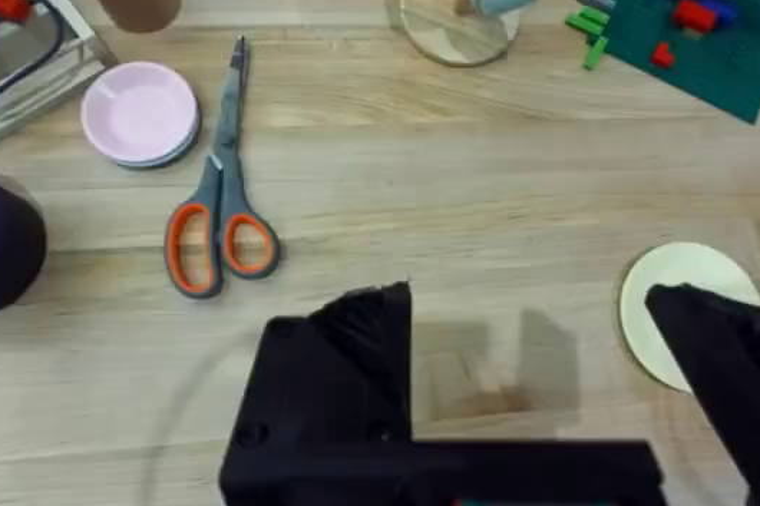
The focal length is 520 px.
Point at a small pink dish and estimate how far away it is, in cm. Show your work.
Pixel: (138, 112)
Endpoints: (81, 114), (200, 114)
Apparent span = 200 − 81 = 119 px
True span ≈ 8.4 cm
Depth = focal length × true span / apparent span = 520 × 8.4 / 119 = 36.7 cm
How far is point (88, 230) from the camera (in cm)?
37.6
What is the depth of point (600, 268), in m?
0.406
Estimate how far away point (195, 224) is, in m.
0.382
